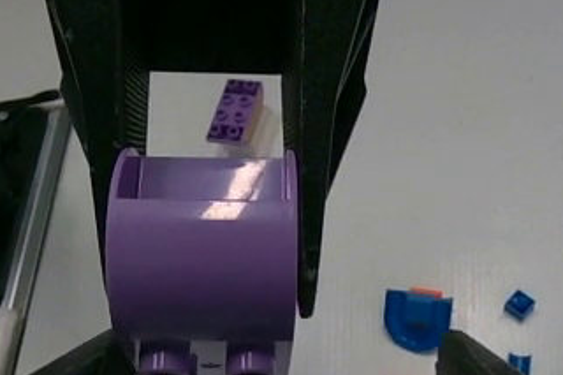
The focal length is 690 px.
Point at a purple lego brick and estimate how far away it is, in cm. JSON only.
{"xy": [201, 231], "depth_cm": 11.7}
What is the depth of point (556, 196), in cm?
53.2
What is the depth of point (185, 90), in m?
0.64
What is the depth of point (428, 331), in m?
0.49
